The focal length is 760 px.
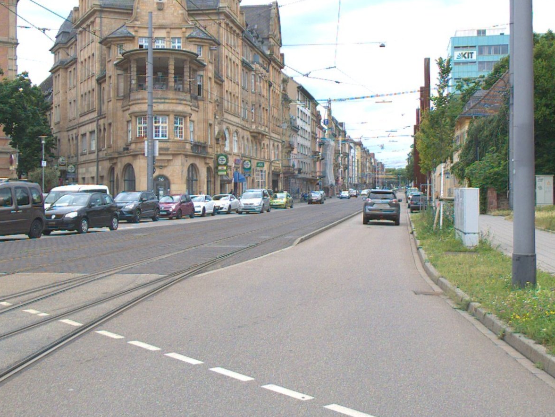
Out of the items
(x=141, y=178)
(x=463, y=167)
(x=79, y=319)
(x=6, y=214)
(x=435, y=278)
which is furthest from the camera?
(x=141, y=178)

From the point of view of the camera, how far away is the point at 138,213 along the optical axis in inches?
1534

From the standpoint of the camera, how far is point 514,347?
25.5 feet

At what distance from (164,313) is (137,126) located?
178 feet

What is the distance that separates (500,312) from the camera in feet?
30.1

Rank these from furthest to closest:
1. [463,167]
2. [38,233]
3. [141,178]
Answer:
[141,178], [463,167], [38,233]

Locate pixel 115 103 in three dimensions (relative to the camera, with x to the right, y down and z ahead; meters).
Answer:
(-14.37, -8.92, 67.20)

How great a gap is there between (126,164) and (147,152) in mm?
13870

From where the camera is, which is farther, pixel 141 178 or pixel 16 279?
pixel 141 178

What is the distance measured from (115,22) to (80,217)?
53.3 m

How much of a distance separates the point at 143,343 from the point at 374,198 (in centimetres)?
3024

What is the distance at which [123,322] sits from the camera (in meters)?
8.76

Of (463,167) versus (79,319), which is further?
(463,167)

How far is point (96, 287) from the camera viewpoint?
38.7 ft

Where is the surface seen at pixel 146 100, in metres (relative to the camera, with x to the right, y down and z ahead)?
(-10.61, -8.26, 60.91)

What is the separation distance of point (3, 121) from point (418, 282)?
1592 inches

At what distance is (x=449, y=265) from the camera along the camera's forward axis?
14451 mm

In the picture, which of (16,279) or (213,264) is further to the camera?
(213,264)

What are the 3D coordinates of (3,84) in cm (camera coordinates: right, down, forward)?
(-1738, -746, 4767)

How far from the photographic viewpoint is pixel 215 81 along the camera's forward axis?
75.0m

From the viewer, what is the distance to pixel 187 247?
20220 millimetres

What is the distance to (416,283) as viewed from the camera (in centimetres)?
1303

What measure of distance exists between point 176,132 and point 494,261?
4874 cm
